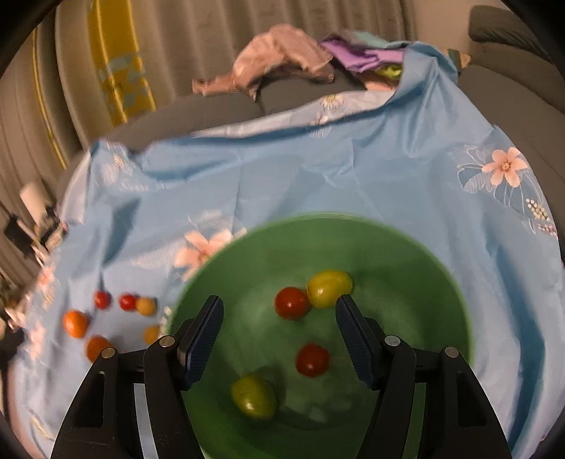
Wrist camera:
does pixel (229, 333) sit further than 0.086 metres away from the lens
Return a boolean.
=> True
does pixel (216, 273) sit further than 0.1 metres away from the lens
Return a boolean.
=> True
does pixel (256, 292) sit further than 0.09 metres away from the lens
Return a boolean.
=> True
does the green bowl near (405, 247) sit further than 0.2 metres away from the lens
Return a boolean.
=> False
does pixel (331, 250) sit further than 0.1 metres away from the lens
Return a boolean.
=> True
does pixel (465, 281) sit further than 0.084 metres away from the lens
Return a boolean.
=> True
